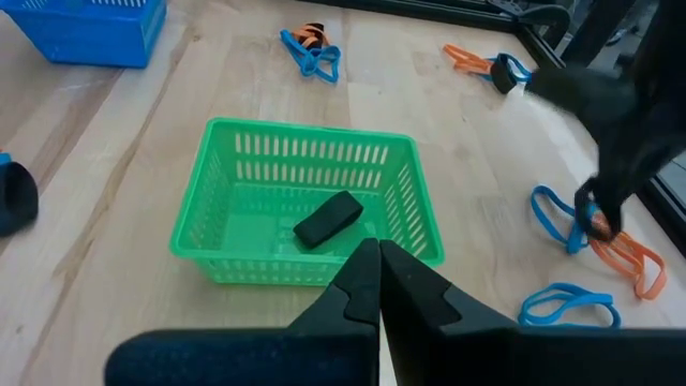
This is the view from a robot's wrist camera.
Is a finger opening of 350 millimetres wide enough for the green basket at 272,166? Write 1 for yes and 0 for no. 1
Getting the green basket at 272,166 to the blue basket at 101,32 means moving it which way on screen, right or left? left
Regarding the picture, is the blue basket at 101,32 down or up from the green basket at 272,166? up
